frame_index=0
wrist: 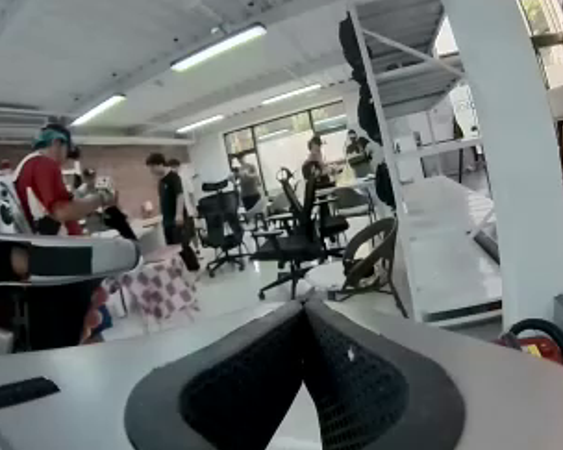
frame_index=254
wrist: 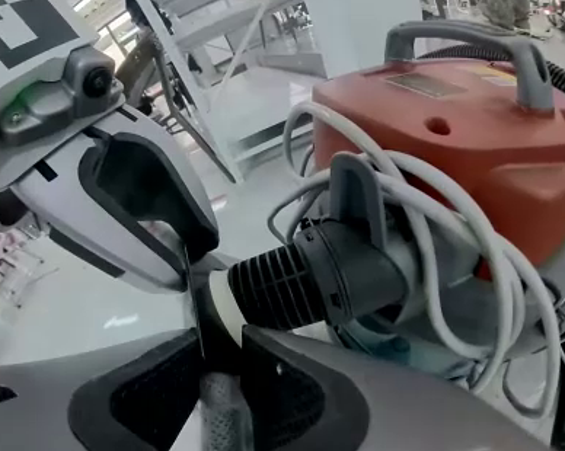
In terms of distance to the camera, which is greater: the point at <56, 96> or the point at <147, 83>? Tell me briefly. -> The point at <147, 83> lies farther out.
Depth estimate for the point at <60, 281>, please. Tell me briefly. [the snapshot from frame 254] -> About 76.7 centimeters from the camera.
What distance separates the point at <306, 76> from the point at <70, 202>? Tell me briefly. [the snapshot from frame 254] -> About 138.6 centimeters, straight-line.
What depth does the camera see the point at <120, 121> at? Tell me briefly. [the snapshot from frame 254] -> Maybe 9.9 centimeters.
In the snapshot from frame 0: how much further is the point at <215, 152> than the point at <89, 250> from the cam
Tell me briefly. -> Close to 497.8 centimeters.
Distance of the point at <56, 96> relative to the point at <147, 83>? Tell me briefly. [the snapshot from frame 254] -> 76.8 centimeters
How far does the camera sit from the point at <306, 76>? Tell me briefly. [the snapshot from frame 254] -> Approximately 114.4 centimeters.
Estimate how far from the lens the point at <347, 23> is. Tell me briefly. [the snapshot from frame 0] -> About 112.8 centimeters from the camera.
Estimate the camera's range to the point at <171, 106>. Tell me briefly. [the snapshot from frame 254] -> That's 69.3 centimeters.
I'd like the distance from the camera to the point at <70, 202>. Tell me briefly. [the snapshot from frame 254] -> Close to 6.7 centimeters.
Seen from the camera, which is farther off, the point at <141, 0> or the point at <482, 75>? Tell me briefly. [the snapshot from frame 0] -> The point at <141, 0> is more distant.
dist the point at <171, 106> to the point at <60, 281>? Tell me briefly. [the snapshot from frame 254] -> approx 107.7 centimeters
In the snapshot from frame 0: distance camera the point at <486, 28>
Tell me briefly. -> Around 73.3 centimeters.
